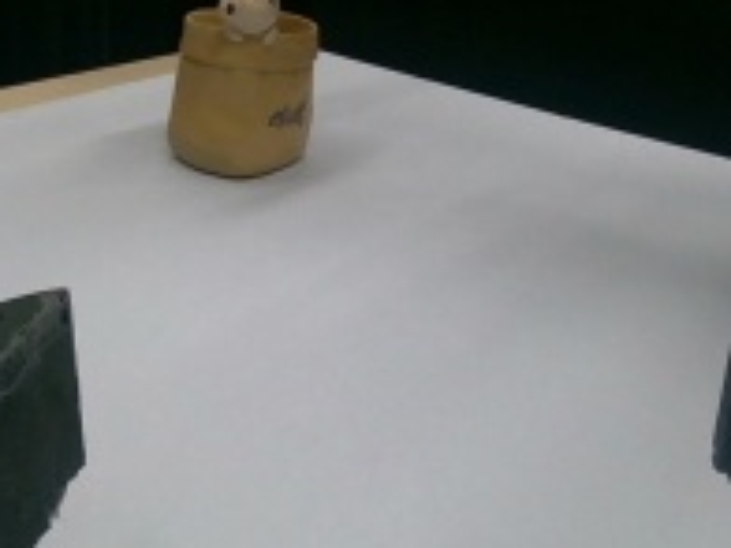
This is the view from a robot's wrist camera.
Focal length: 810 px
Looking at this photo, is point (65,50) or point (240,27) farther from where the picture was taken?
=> point (65,50)
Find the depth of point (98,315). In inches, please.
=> 12.2 inches
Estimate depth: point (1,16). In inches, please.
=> 83.0 inches
